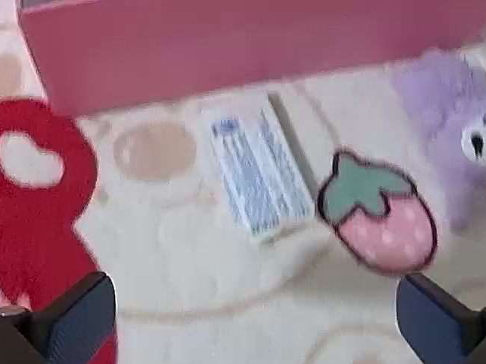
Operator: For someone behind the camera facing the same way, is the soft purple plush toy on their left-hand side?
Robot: No
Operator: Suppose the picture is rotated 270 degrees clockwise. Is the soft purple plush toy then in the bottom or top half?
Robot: Top
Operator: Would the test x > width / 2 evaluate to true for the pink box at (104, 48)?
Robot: No
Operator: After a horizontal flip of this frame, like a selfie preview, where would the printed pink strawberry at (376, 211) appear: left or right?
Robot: Left
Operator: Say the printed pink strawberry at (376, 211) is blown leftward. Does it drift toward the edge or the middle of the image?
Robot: The middle
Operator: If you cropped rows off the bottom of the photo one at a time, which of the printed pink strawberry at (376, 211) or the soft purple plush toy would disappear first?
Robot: The printed pink strawberry
